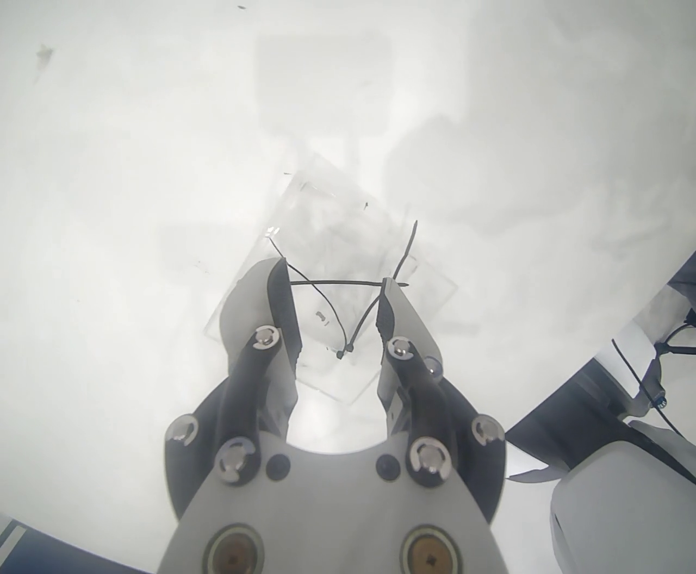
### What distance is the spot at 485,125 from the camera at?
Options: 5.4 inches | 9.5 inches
5.4 inches

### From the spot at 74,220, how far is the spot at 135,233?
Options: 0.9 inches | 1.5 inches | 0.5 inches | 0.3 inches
1.5 inches

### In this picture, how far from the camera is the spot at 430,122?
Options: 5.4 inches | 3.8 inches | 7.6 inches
5.4 inches

